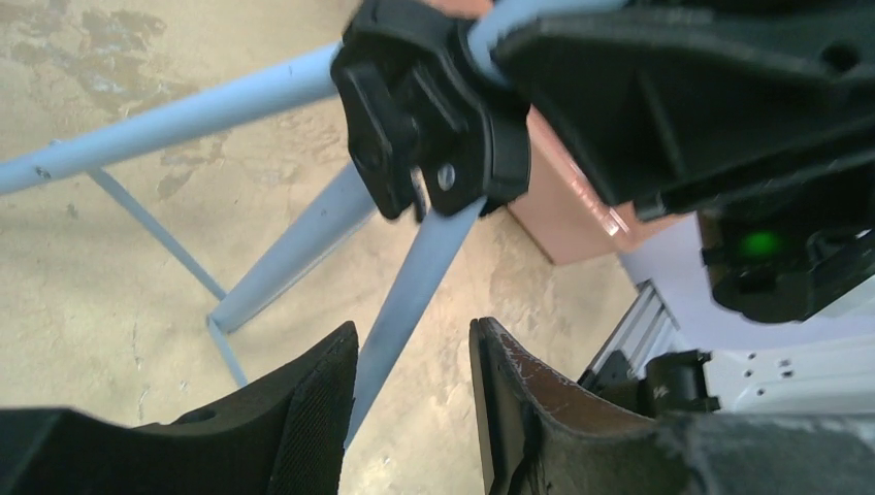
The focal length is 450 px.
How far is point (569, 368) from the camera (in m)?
0.550
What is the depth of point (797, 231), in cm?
21.9
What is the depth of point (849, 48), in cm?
10.1
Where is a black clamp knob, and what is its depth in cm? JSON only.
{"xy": [432, 121], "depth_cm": 11.2}
